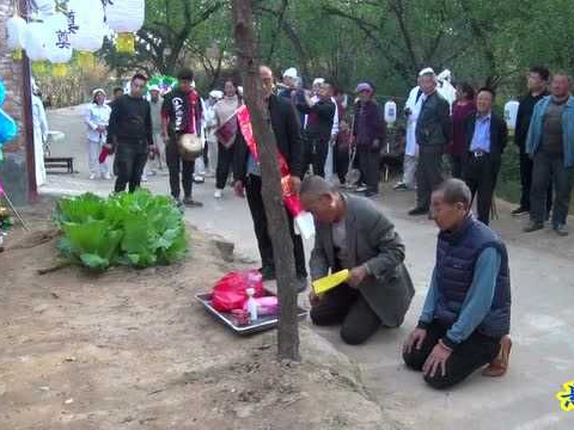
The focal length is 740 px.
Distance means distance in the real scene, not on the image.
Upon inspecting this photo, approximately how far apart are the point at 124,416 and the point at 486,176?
558 cm

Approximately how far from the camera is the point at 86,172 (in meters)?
15.4

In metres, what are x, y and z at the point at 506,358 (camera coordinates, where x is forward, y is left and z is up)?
(4.41, -1.31, -0.86)

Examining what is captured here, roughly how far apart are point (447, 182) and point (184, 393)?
6.12ft

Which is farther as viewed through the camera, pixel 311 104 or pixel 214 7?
pixel 214 7

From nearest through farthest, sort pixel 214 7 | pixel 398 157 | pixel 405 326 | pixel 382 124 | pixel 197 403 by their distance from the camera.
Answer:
pixel 197 403 < pixel 405 326 < pixel 382 124 < pixel 398 157 < pixel 214 7

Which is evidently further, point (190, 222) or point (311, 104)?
point (311, 104)

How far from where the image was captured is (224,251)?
7379 mm

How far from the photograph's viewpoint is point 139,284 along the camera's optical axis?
5.92 meters

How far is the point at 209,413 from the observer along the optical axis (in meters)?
3.56

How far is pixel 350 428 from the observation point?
327cm

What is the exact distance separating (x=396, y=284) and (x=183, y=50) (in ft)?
64.7

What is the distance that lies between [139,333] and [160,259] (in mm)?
1435

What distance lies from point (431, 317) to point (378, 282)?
0.54 m

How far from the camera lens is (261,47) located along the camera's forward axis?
18.2m

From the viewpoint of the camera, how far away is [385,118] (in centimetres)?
1245

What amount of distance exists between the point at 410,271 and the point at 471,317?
2.75 meters

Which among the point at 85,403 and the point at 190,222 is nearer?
the point at 85,403

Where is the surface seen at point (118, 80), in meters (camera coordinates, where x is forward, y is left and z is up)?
(26.14, 5.89, 4.72)

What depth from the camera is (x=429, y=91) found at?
9305 mm

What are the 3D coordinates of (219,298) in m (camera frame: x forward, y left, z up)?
(5.12, 0.46, -0.57)

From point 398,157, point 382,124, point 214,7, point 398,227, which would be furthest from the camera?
point 214,7

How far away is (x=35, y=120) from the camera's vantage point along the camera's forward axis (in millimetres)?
12279
